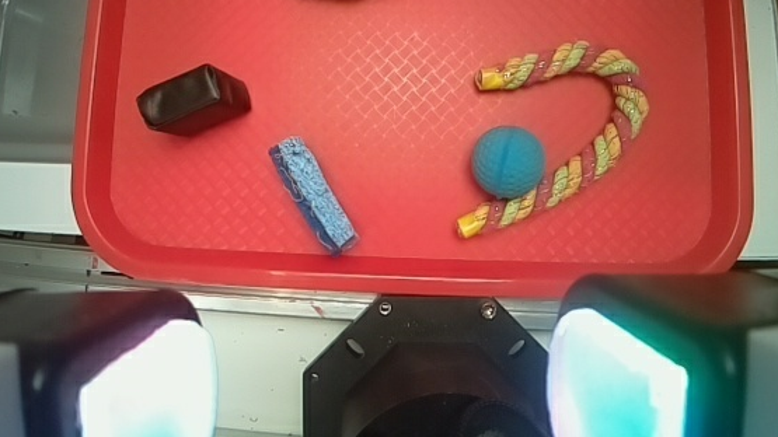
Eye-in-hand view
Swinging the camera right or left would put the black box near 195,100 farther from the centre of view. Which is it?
right

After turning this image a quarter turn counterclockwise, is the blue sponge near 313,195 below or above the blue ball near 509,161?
below

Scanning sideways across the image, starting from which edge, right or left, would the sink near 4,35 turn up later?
right

